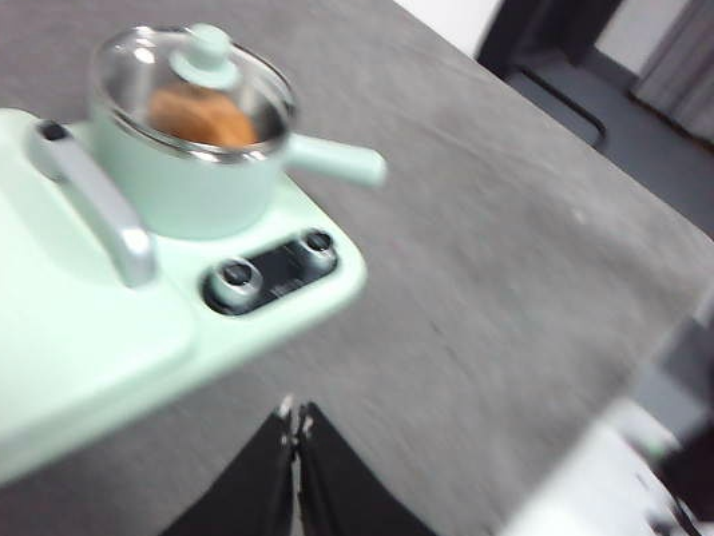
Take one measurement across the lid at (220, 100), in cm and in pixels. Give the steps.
Physical span ≈ 15.1 cm
Edge pixels: (103, 45), (288, 132)
Span in the image = √((288 − 103)² + (132 − 45)²) = 204 px
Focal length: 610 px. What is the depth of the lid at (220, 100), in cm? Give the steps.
Depth = focal length × physical span ÷ span in the image = 610 × 15.1 ÷ 204 = 45.2 cm
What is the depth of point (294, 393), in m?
0.481
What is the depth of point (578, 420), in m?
0.548
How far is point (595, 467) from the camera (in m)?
0.517
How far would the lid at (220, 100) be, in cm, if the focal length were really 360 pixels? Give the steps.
Depth = focal length × physical span ÷ span in the image = 360 × 15.1 ÷ 204 = 26.6 cm
